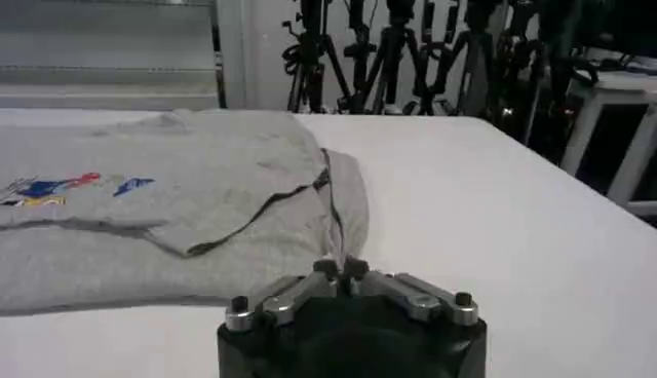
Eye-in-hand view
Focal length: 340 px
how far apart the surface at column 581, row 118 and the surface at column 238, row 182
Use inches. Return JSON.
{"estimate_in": 49.3}
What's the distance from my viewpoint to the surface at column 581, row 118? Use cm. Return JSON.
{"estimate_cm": 113.3}
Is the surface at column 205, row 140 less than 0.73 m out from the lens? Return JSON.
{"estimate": true}
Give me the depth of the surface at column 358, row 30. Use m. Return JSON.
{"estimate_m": 0.989}
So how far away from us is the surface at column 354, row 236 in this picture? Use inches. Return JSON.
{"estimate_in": 10.5}
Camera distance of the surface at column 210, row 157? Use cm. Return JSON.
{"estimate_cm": 39.3}
